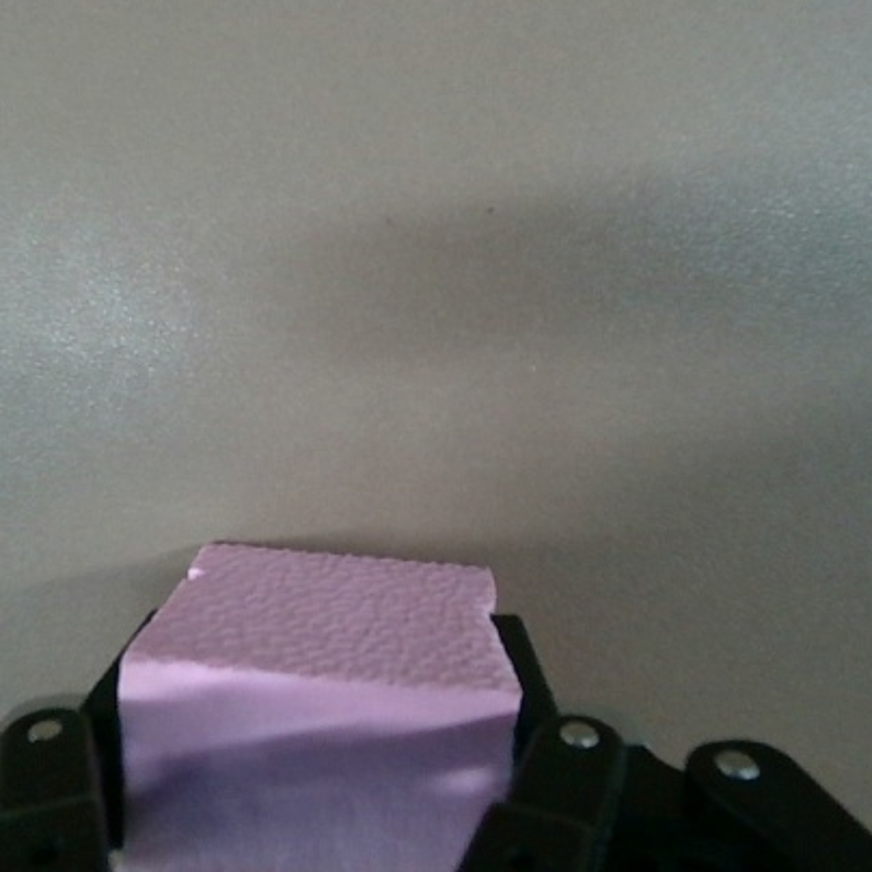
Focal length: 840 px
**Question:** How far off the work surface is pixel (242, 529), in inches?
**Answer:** around 0.0 in

